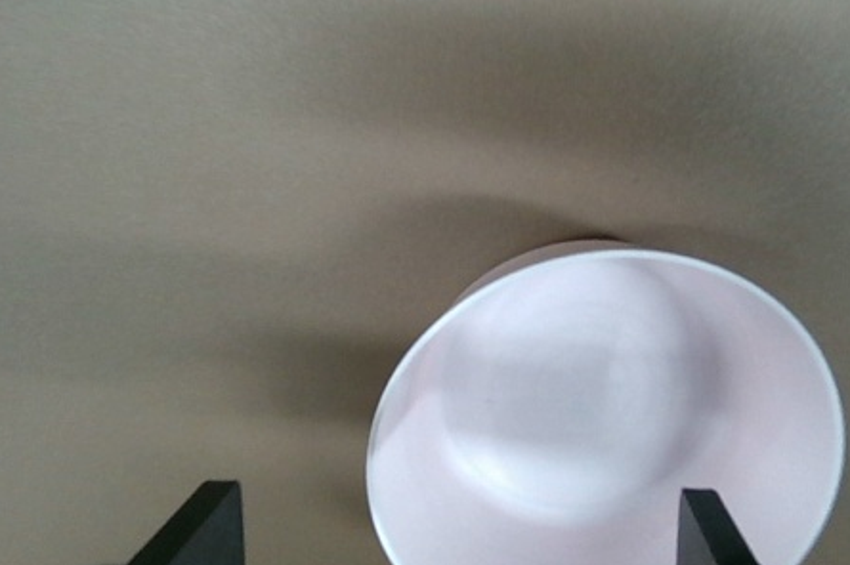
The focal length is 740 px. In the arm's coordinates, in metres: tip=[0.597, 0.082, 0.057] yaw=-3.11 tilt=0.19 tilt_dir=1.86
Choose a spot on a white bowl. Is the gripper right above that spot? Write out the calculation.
White bowl: pixel (602, 376)
Going straight down, the gripper lands at: (463, 412)
Error right in the image ≈ 0.041 m
Error up in the image ≈ 0.008 m
Image right, in the arm's axes = (cos(yaw), sin(yaw)) = (cos(-3.11), sin(-3.11)) = (-1.000, -0.032)
Image up, in the arm's axes = (-sin(yaw), cos(yaw)) = (0.032, -1.000)
Move = error right × image right + error up × image up = 0.041 × (-1.000, -0.032) + 0.008 × (0.032, -1.000) = (-0.041, -0.009) m
New position = tip + move = (0.597, 0.082) + (-0.041, -0.009) = (0.556, 0.073) m
Distance to move = √((-0.041)² + (-0.009)²) = 0.042 m
Lined up (within 0.02 m)? 0.042 ≥ 0.02, so no
